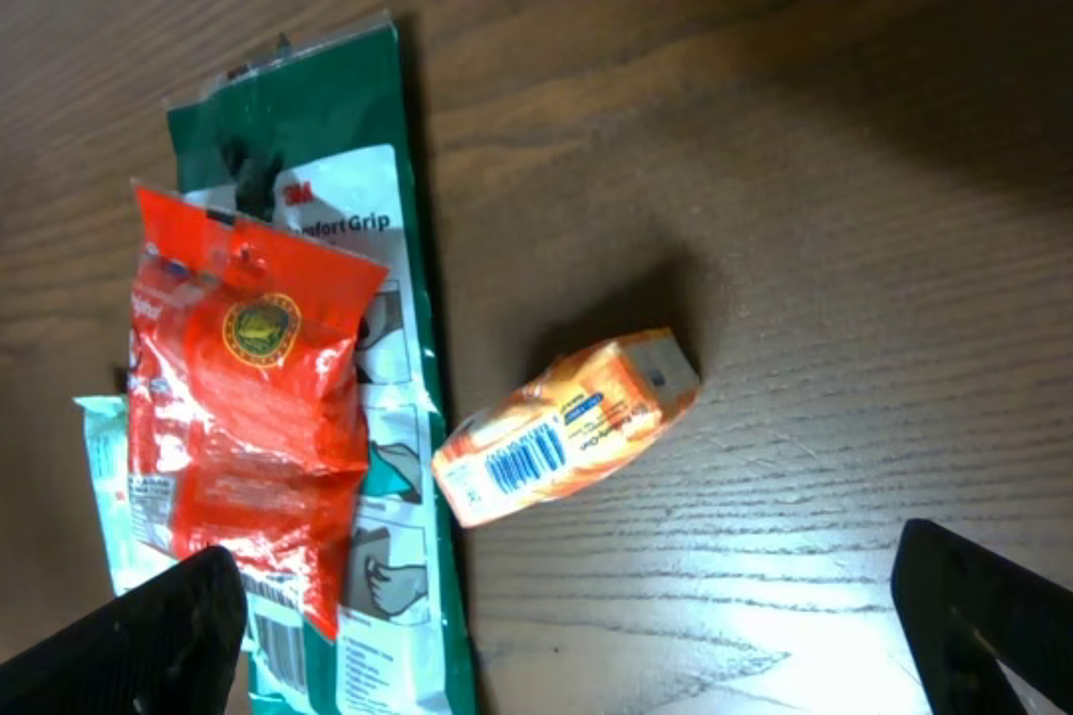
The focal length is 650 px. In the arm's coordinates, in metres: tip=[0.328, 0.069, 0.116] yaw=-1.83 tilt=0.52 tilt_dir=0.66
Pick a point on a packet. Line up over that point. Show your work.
Packet: pixel (587, 416)
Where the gripper would land: (715, 418)
Error right in the picture ≈ -0.024 m
Error up in the picture ≈ 0.009 m
Picture right, in the arm's axes = (cos(yaw), sin(yaw)) = (cos(-1.83), sin(-1.83)) = (-0.256, -0.967)
Picture up, in the arm's axes = (-sin(yaw), cos(yaw)) = (0.967, -0.256)
Move = error right * picture right + error up * picture up = -0.024 * (-0.256, -0.967) + 0.009 * (0.967, -0.256) = (0.015, 0.021) m
New position = tip + move = (0.328, 0.069) + (0.015, 0.021) = (0.343, 0.090) m
Distance to move = sqrt(0.015^2 + 0.021^2) = 0.026 m
Lined up to begin with (within 0.02 m)? 0.026 >= 0.02, so no
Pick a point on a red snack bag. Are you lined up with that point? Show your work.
Red snack bag: pixel (251, 296)
Where the gripper would land: (715, 418)
Error right in the picture ≈ -0.151 m
Error up in the picture ≈ 0.038 m
Picture right, in the arm's axes = (cos(yaw), sin(yaw)) = (cos(-1.83), sin(-1.83)) = (-0.256, -0.967)
Picture up, in the arm's axes = (-sin(yaw), cos(yaw)) = (0.967, -0.256)
Move = error right * picture right + error up * picture up = -0.151 * (-0.256, -0.967) + 0.038 * (0.967, -0.256) = (0.075, 0.136) m
New position = tip + move = (0.328, 0.069) + (0.075, 0.136) = (0.403, 0.205) m
Distance to move = sqrt(0.075^2 + 0.136^2) = 0.155 m
Lined up (within 0.02 m)? 0.155 >= 0.02, so no
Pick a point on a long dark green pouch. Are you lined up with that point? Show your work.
Long dark green pouch: pixel (291, 140)
Where the gripper would land: (715, 418)
Error right in the picture ≈ -0.166 m
Error up in the picture ≈ 0.099 m
Picture right, in the arm's axes = (cos(yaw), sin(yaw)) = (cos(-1.83), sin(-1.83)) = (-0.256, -0.967)
Picture up, in the arm's axes = (-sin(yaw), cos(yaw)) = (0.967, -0.256)
Move = error right * picture right + error up * picture up = -0.166 * (-0.256, -0.967) + 0.099 * (0.967, -0.256) = (0.138, 0.135) m
New position = tip + move = (0.328, 0.069) + (0.138, 0.135) = (0.466, 0.204) m
Distance to move = sqrt(0.138^2 + 0.135^2) = 0.193 m
Lined up (within 0.02 m)? 0.193 >= 0.02, so no
